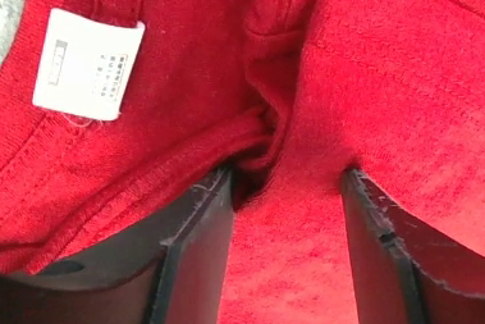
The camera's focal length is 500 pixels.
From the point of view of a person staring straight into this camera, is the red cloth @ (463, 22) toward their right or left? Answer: left
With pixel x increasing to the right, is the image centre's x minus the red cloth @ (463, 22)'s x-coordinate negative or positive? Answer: negative
